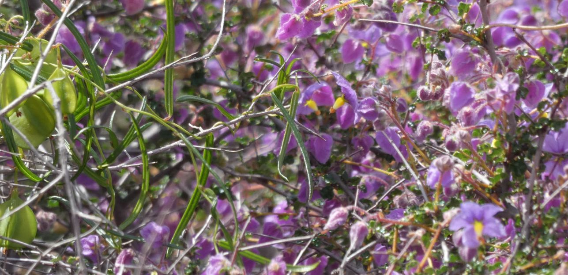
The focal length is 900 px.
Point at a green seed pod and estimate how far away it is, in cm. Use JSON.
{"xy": [33, 122], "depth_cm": 34.8}
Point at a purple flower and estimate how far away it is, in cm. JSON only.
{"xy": [477, 223], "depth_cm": 31.6}
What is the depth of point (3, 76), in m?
0.348
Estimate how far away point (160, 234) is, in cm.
42.2
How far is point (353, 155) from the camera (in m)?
0.458
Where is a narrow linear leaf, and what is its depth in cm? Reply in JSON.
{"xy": [194, 195], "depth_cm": 37.5}
